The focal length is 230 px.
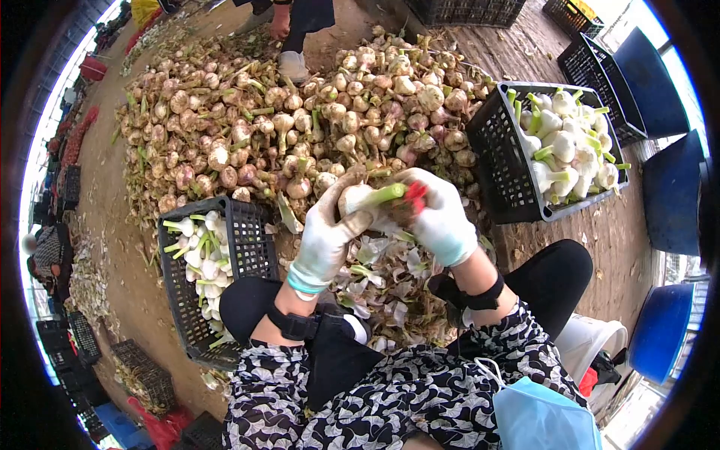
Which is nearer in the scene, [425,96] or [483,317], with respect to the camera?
[483,317]

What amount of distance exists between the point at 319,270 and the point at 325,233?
46 mm

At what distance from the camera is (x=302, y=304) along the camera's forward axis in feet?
0.871

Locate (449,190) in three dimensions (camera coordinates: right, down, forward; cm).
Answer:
(9.7, -2.9, 24.7)

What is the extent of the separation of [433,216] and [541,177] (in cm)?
30.0

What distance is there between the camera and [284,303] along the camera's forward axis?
0.860 ft

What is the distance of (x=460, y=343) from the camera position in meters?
0.372

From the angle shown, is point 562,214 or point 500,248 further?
point 500,248

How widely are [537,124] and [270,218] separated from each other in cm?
74.7

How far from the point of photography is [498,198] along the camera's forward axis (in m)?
0.513

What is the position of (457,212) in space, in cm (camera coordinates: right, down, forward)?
(10.3, -0.4, 24.0)

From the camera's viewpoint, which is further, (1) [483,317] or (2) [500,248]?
(2) [500,248]

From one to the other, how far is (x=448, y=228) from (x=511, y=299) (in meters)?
0.143

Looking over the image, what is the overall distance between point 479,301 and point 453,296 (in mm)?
39

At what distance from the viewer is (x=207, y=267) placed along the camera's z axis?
47.9cm

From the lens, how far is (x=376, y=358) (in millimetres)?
374

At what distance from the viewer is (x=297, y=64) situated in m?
0.628

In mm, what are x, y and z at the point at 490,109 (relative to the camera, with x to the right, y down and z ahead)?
(281, -236, 414)

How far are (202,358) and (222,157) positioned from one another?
1.888 ft

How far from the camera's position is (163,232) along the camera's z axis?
1.587 feet

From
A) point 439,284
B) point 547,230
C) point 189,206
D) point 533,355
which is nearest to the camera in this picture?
point 533,355

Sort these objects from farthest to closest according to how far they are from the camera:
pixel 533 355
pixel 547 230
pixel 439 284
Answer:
pixel 547 230
pixel 439 284
pixel 533 355

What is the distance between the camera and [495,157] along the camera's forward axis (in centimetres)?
47.9
